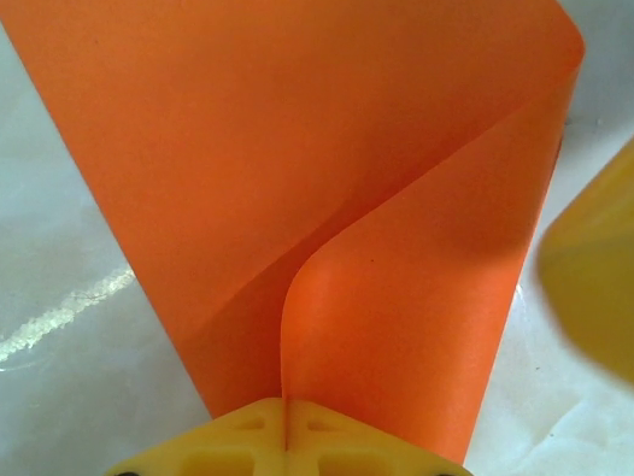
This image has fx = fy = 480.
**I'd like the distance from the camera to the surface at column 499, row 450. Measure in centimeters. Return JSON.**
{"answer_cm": 10.5}

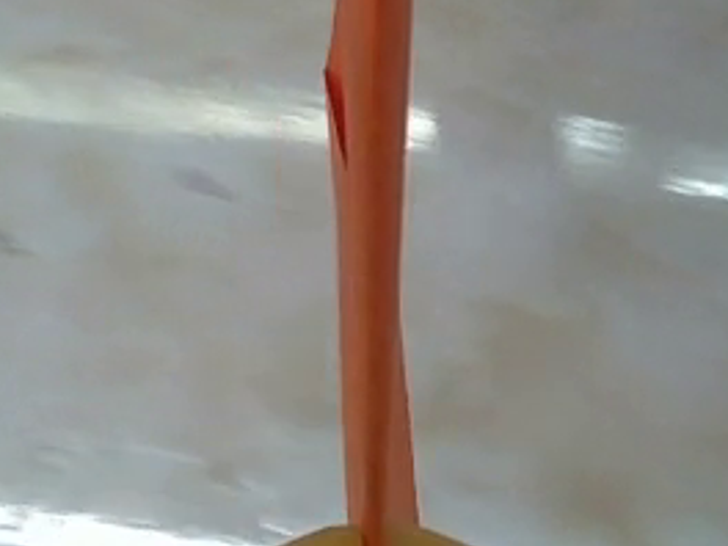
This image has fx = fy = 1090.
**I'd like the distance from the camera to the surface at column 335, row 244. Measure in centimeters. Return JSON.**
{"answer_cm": 25.8}

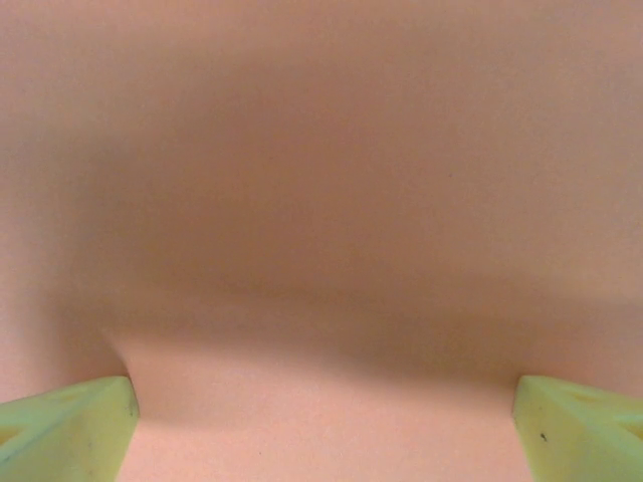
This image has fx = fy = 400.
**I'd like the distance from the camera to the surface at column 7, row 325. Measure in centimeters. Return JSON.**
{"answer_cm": 8.5}

